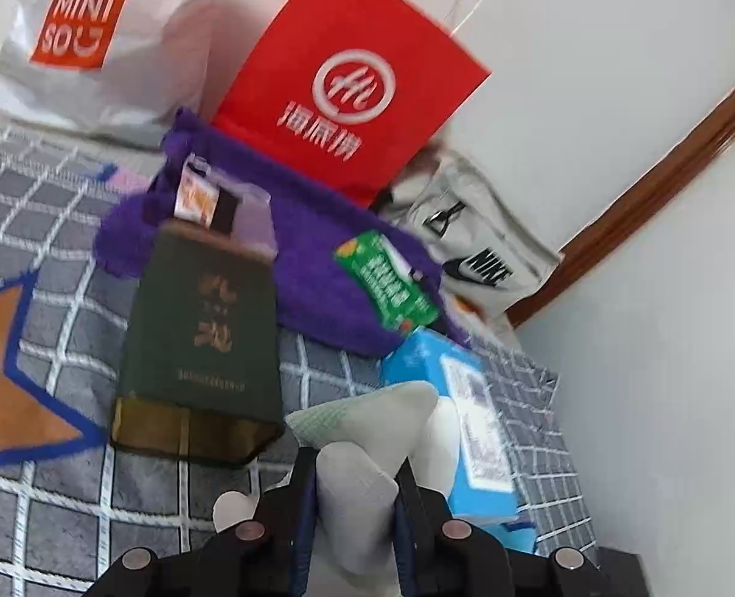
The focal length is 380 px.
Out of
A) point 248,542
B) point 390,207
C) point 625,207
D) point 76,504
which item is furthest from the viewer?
point 625,207

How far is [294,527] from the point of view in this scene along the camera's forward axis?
0.07 m

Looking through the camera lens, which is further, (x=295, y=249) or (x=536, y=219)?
(x=536, y=219)

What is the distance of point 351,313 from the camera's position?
0.982 ft

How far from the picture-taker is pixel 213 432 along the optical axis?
0.15 m

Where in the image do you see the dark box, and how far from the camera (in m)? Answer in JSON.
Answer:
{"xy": [201, 355], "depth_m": 0.153}

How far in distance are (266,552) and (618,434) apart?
0.76 m

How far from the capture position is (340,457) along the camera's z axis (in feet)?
0.32

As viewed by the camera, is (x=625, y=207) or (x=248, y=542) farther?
(x=625, y=207)

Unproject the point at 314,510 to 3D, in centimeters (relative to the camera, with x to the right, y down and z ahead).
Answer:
(-1.4, 5.7, 8.9)

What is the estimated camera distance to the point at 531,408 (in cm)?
52.5

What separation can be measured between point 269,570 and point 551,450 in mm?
536

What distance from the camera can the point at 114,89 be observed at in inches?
9.43

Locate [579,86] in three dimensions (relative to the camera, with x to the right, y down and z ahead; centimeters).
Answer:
(36.0, -38.2, 49.4)

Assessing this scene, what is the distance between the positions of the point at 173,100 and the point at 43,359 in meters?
0.28

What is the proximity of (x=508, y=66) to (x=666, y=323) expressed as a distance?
1.803ft

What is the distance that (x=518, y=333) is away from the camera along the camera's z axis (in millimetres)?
839

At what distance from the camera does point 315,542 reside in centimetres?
8.9
